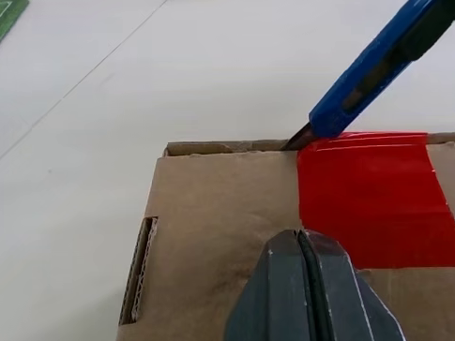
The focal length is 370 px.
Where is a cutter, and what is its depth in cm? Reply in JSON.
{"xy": [377, 68], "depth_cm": 10.9}
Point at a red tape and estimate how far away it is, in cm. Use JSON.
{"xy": [377, 203], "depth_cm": 11.7}
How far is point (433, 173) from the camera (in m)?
0.124
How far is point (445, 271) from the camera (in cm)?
10.1
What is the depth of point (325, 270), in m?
0.070
